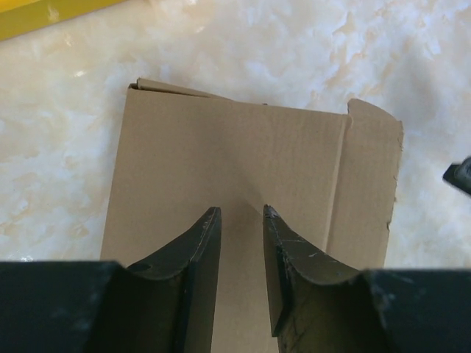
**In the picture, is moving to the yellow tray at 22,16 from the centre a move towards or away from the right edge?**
away from

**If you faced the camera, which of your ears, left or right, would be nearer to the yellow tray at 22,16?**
right

